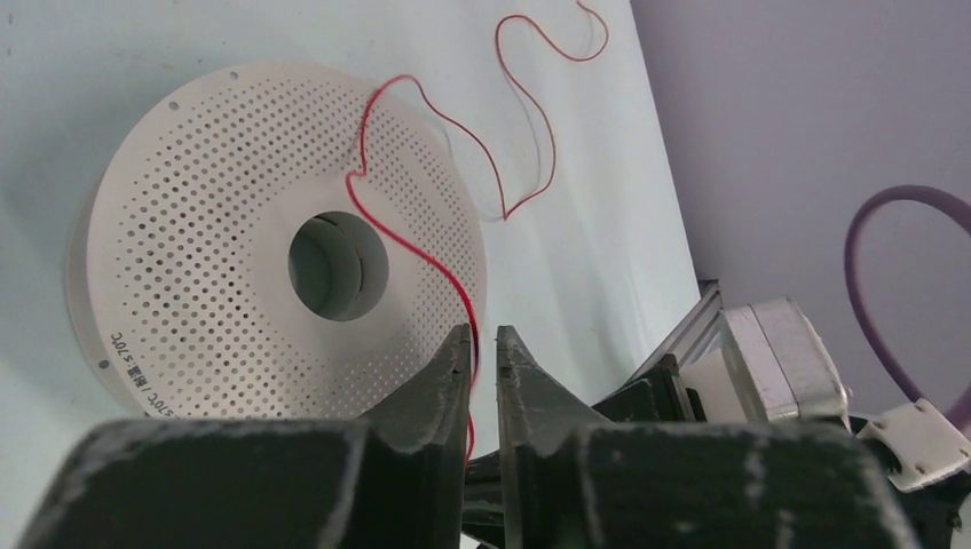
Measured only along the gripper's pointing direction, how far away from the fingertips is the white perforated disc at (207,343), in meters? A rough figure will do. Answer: 0.02
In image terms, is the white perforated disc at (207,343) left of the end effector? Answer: yes
